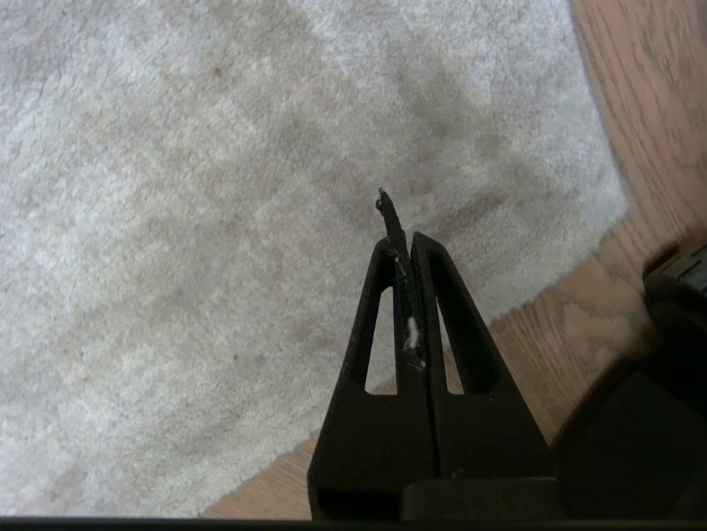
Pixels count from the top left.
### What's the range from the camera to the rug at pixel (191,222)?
Roughly 31.7 centimeters.

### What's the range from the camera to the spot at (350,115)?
Roughly 31.6 centimeters.

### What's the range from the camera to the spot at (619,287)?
Roughly 46.2 centimeters.

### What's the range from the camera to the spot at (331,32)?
Roughly 29.5 centimeters.

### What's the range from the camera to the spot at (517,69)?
Roughly 32.8 centimeters.

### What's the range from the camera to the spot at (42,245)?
Roughly 30.5 centimeters.

